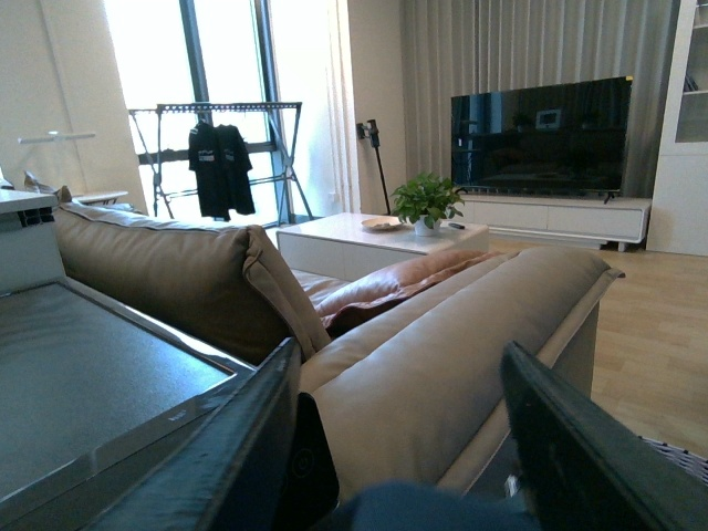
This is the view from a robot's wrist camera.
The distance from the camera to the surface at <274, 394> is 7.9 cm.
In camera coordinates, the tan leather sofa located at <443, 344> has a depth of 65.0 cm.
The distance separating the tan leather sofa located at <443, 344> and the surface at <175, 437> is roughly 44.5 cm.
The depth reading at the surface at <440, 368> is 59.9 cm.
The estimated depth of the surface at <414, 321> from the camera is 77.2 cm.
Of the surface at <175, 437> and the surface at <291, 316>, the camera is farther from the surface at <291, 316>.
